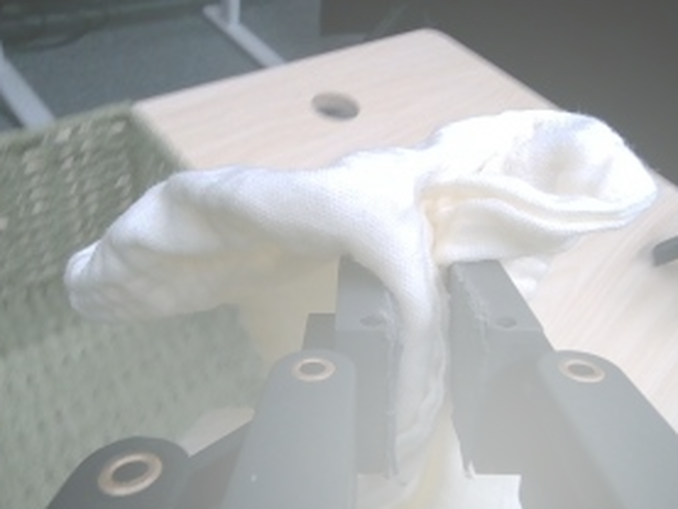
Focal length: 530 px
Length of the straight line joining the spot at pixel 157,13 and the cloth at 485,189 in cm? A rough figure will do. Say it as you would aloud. Two hundred eleven centimetres.
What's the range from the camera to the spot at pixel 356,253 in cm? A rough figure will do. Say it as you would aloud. Nine centimetres.
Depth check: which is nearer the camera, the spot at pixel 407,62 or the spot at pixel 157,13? The spot at pixel 407,62.
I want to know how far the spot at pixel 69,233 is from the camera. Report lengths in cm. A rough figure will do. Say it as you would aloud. Thirty-two centimetres.
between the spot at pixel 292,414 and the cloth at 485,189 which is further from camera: The cloth at 485,189.
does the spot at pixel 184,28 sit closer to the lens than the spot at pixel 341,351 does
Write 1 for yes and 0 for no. 0
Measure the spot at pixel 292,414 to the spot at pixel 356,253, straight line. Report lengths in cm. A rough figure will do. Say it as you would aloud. Four centimetres.
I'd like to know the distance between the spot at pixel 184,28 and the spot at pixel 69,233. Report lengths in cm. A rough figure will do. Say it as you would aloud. One hundred seventy-eight centimetres.
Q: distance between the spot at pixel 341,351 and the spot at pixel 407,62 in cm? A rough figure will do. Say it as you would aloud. Sixty-one centimetres.
